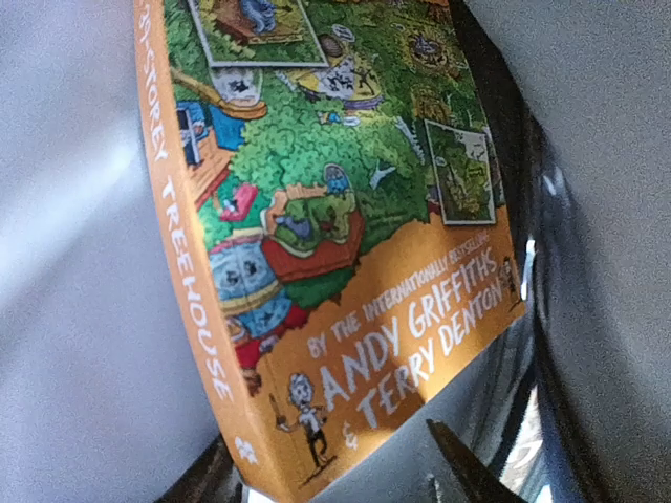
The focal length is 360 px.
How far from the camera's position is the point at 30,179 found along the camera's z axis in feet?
0.22

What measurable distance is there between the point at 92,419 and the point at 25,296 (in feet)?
0.11

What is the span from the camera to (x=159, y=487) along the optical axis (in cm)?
7.8

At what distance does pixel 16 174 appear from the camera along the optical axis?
0.06 meters

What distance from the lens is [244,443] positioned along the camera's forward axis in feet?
0.23

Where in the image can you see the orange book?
(346, 241)

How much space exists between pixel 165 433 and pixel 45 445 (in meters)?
0.03

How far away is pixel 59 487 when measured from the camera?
61 millimetres

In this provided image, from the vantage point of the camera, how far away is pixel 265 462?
0.227 feet

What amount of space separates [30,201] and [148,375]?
0.174ft

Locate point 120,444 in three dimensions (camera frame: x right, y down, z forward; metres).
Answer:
(-0.054, 0.050, 0.074)

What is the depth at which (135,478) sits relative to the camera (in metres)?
0.07

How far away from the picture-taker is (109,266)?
3.07 inches

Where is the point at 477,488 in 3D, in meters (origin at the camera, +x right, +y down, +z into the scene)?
(0.031, 0.048, 0.058)
